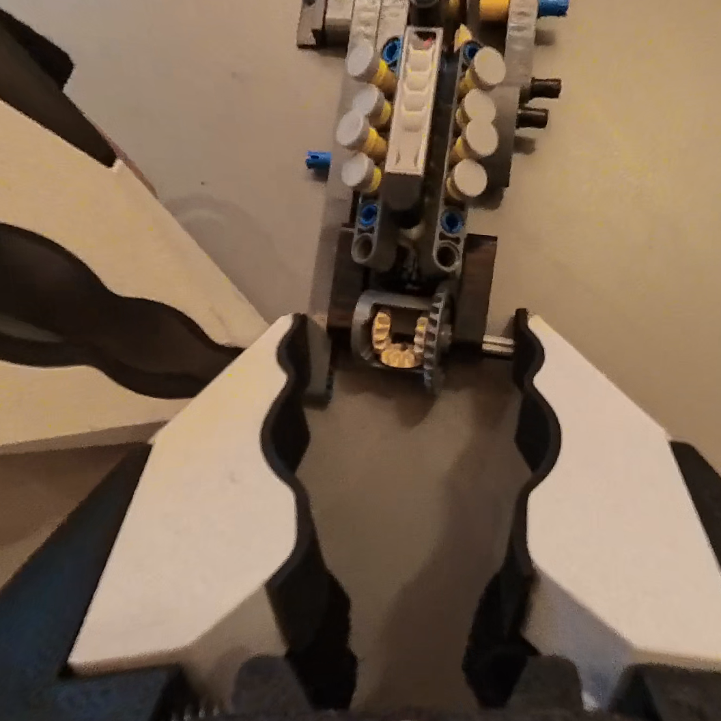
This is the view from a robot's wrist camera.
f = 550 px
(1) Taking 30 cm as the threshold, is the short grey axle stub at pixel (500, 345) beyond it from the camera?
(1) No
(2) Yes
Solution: (1) No
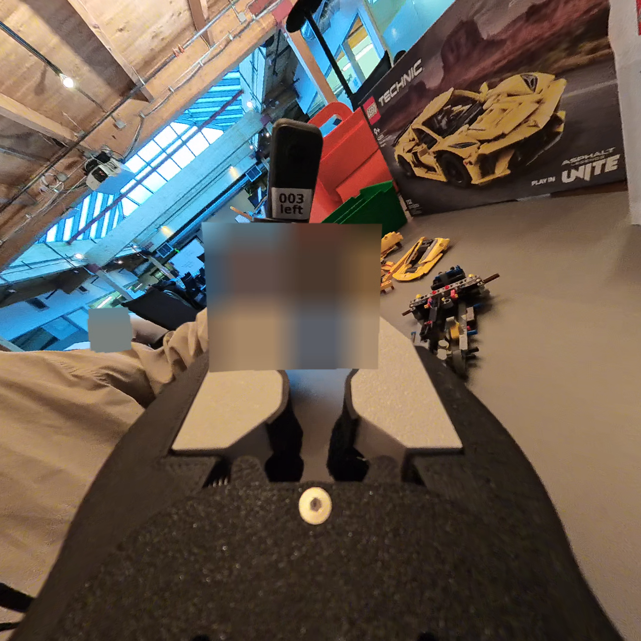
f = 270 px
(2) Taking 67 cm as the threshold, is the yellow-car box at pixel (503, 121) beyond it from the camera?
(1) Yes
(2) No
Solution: (2) No
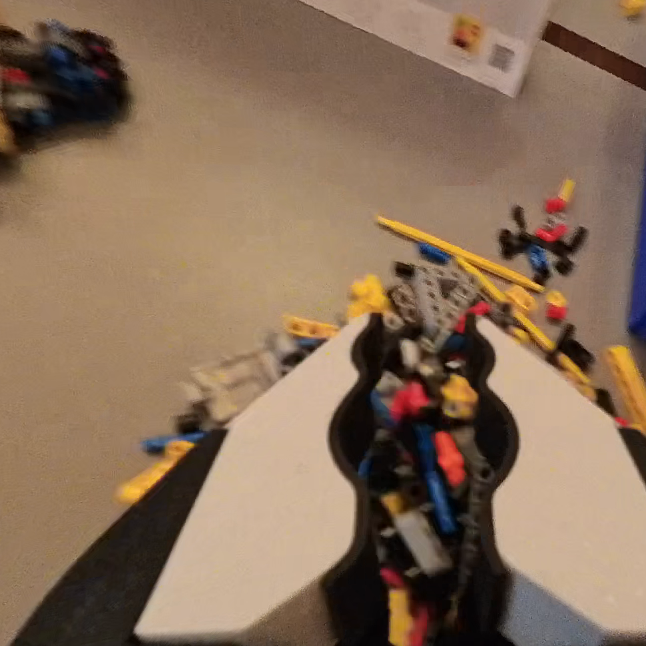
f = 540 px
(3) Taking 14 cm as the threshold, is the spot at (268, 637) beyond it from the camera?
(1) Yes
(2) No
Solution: (2) No
